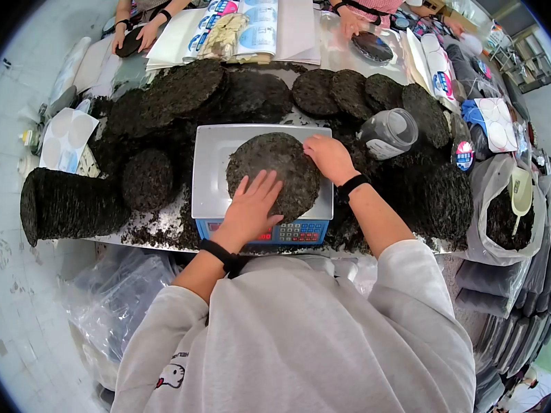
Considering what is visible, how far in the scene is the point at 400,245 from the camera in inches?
11.39

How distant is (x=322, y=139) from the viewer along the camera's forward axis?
0.42 meters

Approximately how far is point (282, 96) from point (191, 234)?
547 millimetres

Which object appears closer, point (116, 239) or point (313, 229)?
point (313, 229)

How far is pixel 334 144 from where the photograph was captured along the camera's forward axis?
41.4 cm

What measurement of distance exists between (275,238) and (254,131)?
0.28 metres

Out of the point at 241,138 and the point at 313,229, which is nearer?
the point at 241,138

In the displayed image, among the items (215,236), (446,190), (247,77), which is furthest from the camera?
(247,77)

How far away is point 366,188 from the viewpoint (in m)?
0.36

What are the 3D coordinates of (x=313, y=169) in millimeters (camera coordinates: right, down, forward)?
(85, -83, 465)

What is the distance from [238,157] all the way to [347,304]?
0.36 m

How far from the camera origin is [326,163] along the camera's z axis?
0.40 m

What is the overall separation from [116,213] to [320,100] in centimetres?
80.0

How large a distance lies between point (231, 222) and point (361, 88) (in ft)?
2.13

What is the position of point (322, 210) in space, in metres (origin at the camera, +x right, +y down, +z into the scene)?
(0.113, 0.010, 0.502)

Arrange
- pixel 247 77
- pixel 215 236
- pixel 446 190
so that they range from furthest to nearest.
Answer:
1. pixel 247 77
2. pixel 446 190
3. pixel 215 236

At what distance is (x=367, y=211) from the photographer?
34.6cm

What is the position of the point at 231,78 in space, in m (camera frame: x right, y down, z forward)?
(-0.143, -0.412, 0.580)

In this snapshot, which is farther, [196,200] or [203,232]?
[203,232]

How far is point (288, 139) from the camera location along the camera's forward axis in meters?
0.46

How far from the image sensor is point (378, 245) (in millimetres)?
326

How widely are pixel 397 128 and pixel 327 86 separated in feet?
0.92

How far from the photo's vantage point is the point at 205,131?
0.47 m
